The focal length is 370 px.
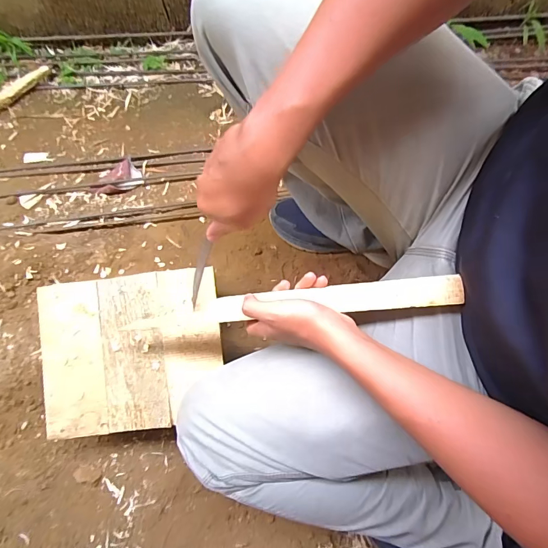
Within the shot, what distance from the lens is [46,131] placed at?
34.44 inches

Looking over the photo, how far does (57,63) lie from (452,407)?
1.107m

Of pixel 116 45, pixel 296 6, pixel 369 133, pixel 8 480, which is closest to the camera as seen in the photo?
pixel 296 6

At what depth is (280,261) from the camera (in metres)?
0.718

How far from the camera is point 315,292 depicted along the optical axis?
0.434 m

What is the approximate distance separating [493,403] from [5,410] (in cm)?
74.2

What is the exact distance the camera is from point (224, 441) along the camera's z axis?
43.5 centimetres

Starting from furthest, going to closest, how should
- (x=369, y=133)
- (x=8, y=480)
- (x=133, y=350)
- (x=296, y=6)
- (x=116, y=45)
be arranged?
(x=116, y=45) > (x=8, y=480) > (x=133, y=350) > (x=369, y=133) > (x=296, y=6)

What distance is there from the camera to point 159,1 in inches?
32.06

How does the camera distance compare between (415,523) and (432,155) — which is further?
(415,523)

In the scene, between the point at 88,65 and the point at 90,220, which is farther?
the point at 88,65

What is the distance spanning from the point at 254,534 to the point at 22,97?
3.531 feet

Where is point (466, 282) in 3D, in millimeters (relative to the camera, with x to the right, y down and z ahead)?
(175, 8, 339)

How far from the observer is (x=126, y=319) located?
1.880ft

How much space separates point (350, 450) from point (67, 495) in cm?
55.4

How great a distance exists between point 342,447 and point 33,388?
0.560 metres

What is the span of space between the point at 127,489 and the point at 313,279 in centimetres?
53.7

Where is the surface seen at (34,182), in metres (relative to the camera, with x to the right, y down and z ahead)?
(-0.525, -0.200, 0.815)

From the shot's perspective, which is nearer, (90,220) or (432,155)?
(432,155)

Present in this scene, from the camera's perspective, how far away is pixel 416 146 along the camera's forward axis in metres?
0.367

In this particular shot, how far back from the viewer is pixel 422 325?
1.311 feet

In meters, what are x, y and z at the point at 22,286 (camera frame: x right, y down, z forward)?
(-0.471, 0.023, 0.697)

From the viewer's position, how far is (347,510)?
44.9 centimetres
